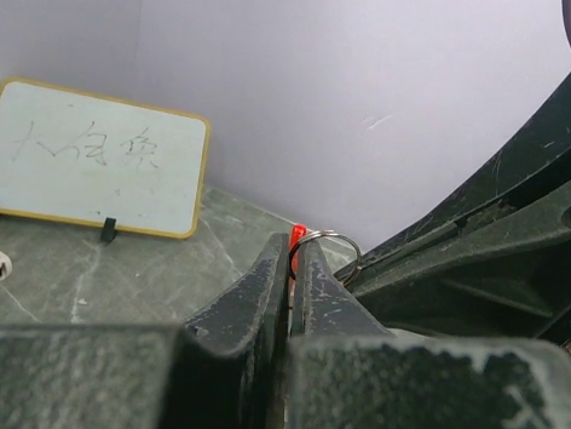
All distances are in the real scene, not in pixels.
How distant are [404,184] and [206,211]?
330 mm

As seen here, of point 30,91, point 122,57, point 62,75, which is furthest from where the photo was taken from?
point 122,57

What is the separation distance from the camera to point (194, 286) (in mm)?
625

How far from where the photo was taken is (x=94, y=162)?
68.2 centimetres

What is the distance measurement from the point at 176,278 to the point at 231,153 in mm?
319

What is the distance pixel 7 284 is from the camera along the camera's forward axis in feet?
1.835

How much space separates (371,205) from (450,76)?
0.818 ft

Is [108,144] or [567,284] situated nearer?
[567,284]

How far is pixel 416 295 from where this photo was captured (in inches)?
5.97

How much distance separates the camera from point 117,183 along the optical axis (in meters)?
0.679

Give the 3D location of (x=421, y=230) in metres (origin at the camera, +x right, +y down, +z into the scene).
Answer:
(0.044, 0.005, 0.152)

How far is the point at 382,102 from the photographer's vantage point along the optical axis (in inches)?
29.06

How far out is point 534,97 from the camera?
2.138 feet

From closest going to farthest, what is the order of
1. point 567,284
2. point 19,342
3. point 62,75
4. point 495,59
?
1. point 19,342
2. point 567,284
3. point 495,59
4. point 62,75

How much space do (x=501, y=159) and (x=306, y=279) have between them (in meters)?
0.091

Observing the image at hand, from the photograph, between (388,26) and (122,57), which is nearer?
(388,26)

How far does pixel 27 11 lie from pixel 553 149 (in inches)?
28.77

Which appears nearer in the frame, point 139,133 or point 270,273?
point 270,273

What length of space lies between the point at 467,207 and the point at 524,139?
3.2 centimetres

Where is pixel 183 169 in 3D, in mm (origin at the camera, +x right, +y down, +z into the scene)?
(-152, -68, 718)

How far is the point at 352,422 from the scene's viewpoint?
0.034 meters

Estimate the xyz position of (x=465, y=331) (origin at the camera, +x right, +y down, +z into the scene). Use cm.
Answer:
(6.5, 4.2, 17.0)

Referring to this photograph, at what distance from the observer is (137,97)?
0.911 metres
